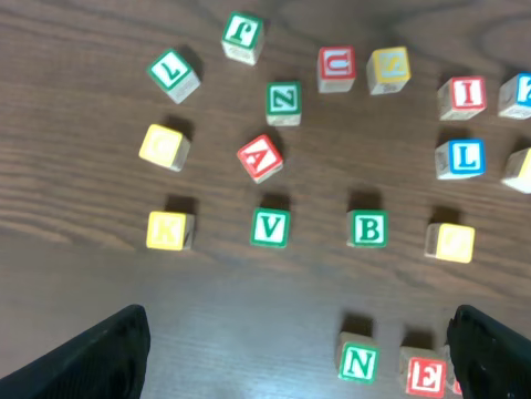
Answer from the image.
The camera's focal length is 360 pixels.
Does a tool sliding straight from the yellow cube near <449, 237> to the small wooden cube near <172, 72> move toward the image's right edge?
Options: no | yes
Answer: no
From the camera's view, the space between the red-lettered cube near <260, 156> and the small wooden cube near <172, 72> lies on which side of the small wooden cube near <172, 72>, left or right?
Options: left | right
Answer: right
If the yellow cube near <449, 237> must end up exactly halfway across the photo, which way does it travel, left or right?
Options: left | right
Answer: left
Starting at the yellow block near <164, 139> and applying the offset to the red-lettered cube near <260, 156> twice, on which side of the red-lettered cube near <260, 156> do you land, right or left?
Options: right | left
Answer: right
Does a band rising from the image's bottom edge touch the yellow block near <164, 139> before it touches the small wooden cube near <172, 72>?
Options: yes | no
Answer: yes
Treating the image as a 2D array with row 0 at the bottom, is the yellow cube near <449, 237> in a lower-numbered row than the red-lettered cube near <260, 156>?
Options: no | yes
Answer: yes
